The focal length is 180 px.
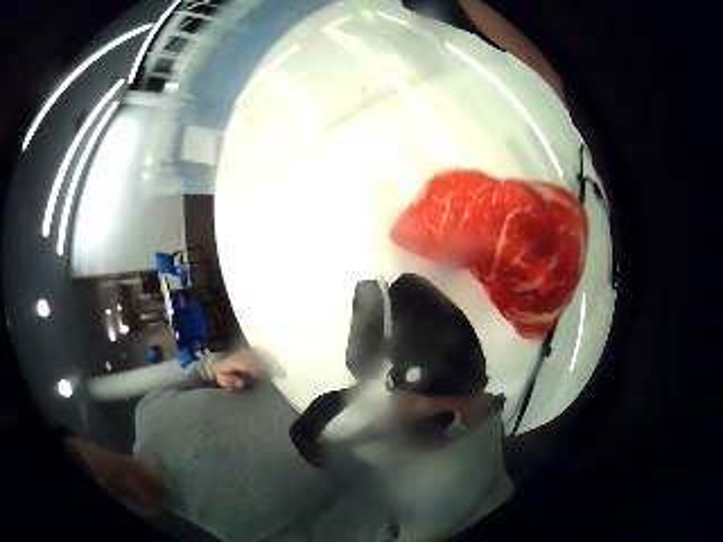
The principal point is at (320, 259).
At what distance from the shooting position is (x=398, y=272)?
0.159 metres
